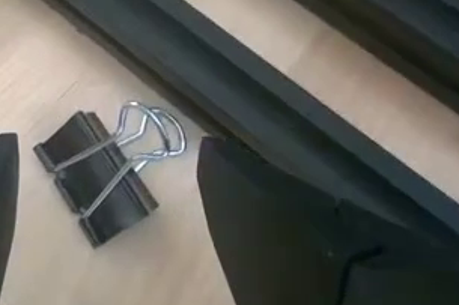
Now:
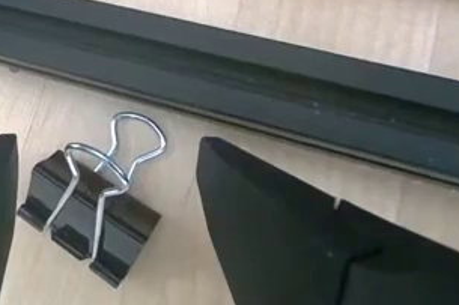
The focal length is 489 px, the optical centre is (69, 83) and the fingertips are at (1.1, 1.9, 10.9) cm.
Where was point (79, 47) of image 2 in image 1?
[155, 33]
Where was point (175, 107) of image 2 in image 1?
[213, 121]
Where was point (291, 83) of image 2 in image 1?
[320, 142]
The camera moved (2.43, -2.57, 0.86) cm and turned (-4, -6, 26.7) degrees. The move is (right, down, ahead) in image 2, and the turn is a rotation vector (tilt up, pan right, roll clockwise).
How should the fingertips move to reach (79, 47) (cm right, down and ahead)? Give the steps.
In image 1: (155, 33)
Lens distortion: small
Corrected for the turn = (155, 33) rotated by (4, 6, -26.7) degrees = (167, -49)
Parallax in y = -49 - 47 = -96 px
Pixels from centre = -49 - 83 = -132 px
Depth = (focal length × move down - pixels from centre × move ahead) / parallax = (489 × (-2.57) - (-132) × 0.86) / (-96) = (-1256.73 - (-113.52)) / (-96) = -1143.21 / (-96) = 11.9 cm
Right of the camera = (x - centre x) × depth / focal length = (79 - 69) × 11.9 / 489 = 0.2 cm
Down from the camera = (y - centre y) × depth / focal length = (47 - 83) × 11.9 / 489 = -0.9 cm
Offset = (right, down, depth) - fingertips = (0.2, -0.9, 11.9) - (1.1, 1.9, 10.9) = (-0.9, -2.8, 1.0) cm
Would closing now pinch that exact spot? no
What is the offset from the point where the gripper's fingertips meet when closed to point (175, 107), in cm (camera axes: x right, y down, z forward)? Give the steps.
In image 1: (213, 121)
Lens distortion: small
Corrected for the turn = (213, 121) rotated by (4, 6, -26.7) degrees = (263, 5)
Parallax in y = 5 - 107 = -102 px
Pixels from centre = 5 - 83 = -78 px
Depth = (focal length × move down - pixels from centre × move ahead) / parallax = (489 × (-2.57) - (-78) × 0.86) / (-102) = (-1256.73 - (-67.08)) / (-102) = -1189.65 / (-102) = 11.7 cm
Right of the camera = (x - centre x) × depth / focal length = (175 - 69) × 11.7 / 489 = 2.5 cm
Down from the camera = (y - centre y) × depth / focal length = (107 - 83) × 11.7 / 489 = 0.6 cm
Offset = (right, down, depth) - fingertips = (2.5, 0.6, 11.7) - (1.1, 1.9, 10.9) = (1.4, -1.3, 0.8) cm
Would closing now pinch that exact spot? maybe
